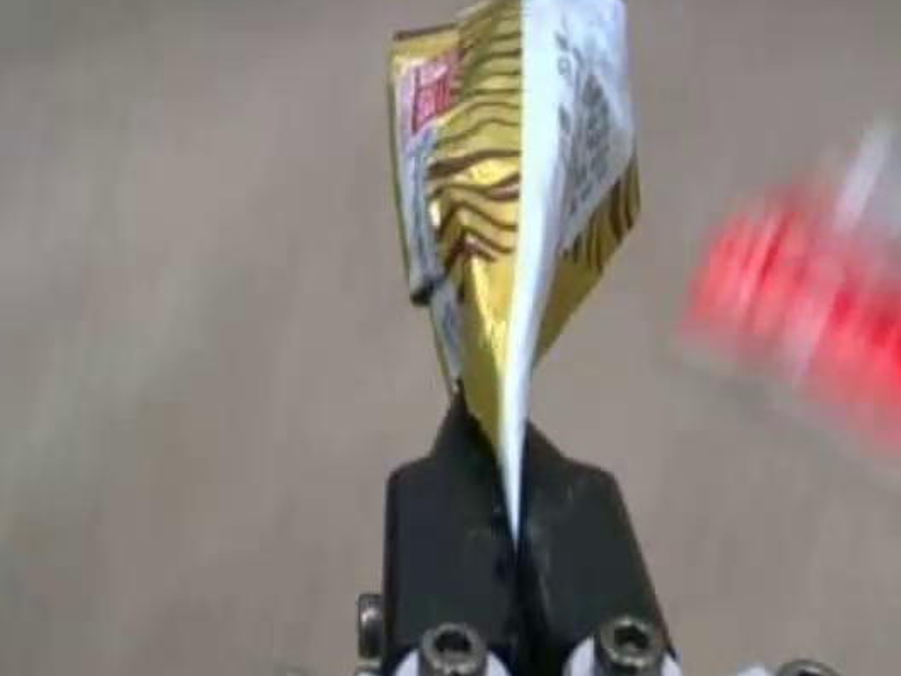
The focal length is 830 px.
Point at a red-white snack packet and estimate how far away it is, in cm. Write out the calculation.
Position in the image: (872, 335)
Edges: (805, 395), (891, 249)
Apparent size = sqrt((891 - 805)**2 + (395 - 249)**2) = 169 px
Real size ~ 10.6 cm
Depth = focal length * real size / apparent size = 830 * 10.6 / 169 = 52.1 cm
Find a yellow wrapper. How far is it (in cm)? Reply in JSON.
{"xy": [514, 147], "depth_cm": 13.1}
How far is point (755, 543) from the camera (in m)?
0.413
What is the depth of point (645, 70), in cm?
73.9
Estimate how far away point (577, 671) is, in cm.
9.1
